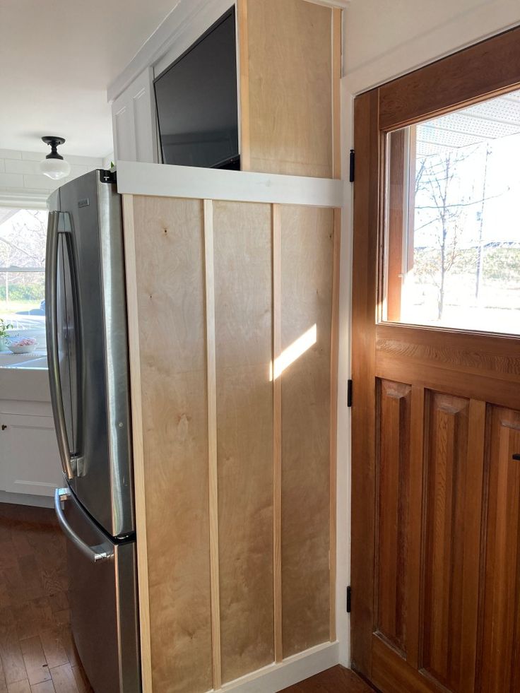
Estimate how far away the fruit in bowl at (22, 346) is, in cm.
402.0
